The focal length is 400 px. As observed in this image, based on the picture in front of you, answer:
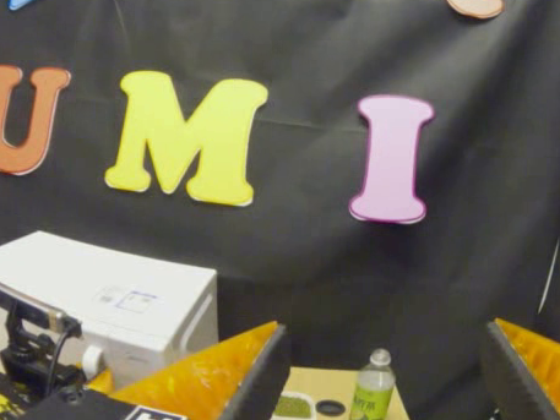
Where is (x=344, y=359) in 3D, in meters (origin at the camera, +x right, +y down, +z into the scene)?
(0.142, 0.428, 0.912)

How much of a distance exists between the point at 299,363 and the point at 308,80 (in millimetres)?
769

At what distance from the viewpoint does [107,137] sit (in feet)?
2.859

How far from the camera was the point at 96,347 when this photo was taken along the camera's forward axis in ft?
1.465

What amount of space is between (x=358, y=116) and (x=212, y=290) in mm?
515

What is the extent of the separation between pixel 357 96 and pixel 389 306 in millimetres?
561

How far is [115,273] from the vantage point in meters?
0.652

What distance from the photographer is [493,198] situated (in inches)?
31.86

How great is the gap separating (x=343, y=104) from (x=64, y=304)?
2.327 ft

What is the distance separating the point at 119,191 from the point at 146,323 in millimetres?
499

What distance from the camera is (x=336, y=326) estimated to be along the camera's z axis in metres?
0.900

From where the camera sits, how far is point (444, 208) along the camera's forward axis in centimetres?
83.5

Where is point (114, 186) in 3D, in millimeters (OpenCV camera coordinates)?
(-408, -54, 895)

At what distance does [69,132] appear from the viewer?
33.27 inches

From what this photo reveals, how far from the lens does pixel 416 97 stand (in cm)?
79.7

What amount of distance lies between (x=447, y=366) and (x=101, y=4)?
1.392 m

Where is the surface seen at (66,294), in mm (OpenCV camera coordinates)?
(-343, 153, 535)

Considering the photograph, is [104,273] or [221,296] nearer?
[104,273]

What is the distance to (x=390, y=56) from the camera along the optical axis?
79.5 cm

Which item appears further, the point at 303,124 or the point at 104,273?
the point at 303,124
